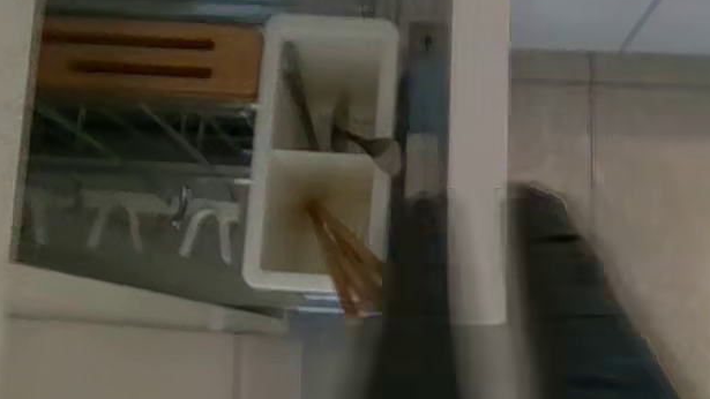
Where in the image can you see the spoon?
(361, 143)

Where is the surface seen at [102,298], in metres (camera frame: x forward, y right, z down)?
(0.367, -0.120, 0.048)

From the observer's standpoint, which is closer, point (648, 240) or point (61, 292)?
point (61, 292)

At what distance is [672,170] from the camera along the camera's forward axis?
38.37 inches

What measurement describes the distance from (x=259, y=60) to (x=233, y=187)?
0.359ft

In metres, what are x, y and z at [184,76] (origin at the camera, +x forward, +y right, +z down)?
(0.476, -0.104, -0.075)

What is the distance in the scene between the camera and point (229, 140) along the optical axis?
0.531m

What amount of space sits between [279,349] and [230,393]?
194 mm

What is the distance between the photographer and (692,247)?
958 mm

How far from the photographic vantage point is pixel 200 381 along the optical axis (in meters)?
0.506

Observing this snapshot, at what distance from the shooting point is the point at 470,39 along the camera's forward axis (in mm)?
233

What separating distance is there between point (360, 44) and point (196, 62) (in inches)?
3.97

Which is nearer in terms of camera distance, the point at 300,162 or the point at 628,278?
the point at 300,162

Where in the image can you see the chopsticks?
(344,265)

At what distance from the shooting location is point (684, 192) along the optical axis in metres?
0.969

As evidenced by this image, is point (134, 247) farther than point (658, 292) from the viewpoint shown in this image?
No

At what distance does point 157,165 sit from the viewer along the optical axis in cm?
54.4

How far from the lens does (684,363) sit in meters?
0.936

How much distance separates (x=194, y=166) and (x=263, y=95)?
122 mm
